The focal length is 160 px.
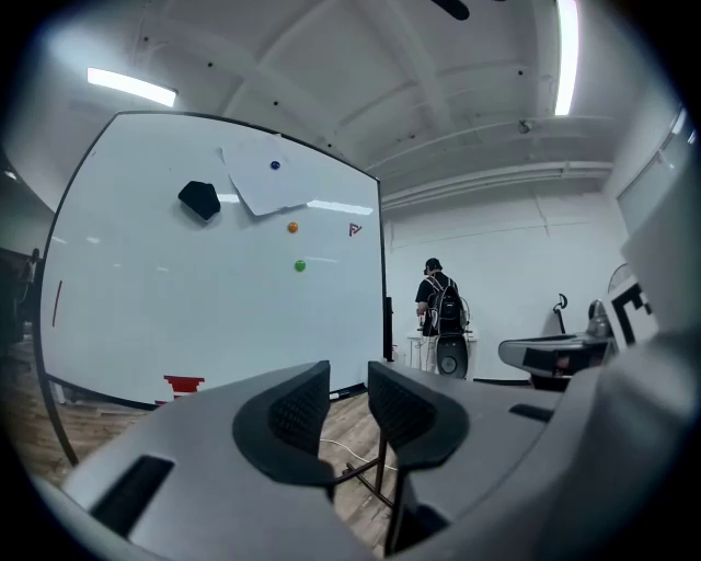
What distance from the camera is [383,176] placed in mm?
2808

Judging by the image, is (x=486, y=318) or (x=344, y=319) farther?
(x=486, y=318)

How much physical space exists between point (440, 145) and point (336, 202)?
9.036ft

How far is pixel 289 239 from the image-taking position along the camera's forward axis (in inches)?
18.24

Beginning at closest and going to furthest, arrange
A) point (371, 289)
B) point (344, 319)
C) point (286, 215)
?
point (286, 215), point (344, 319), point (371, 289)

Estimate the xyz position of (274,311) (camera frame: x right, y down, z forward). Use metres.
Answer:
(-0.204, 0.084, 0.414)

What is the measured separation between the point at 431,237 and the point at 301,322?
2.761 metres

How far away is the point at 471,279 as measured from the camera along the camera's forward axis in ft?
6.971

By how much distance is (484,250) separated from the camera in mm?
2043

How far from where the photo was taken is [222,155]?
1.162 ft

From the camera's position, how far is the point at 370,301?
61.2cm

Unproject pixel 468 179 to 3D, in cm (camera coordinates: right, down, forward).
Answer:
(162.2, -140.3, 179.7)

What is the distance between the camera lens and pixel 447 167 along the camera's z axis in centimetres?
219.3

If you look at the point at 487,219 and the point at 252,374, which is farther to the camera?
the point at 487,219

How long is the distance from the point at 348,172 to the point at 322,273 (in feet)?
1.546

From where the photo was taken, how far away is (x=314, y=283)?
49.3 centimetres

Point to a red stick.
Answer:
(57, 305)

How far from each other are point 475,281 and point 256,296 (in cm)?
267.0
